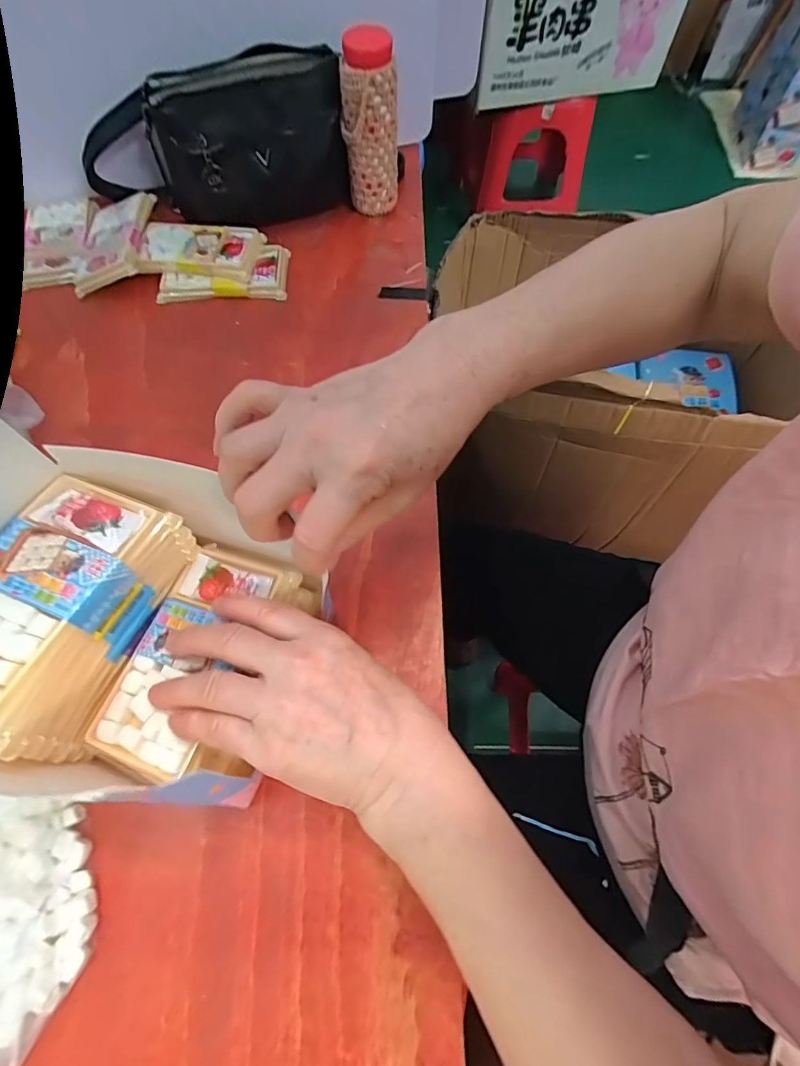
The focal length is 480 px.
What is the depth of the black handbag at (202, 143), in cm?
52.6
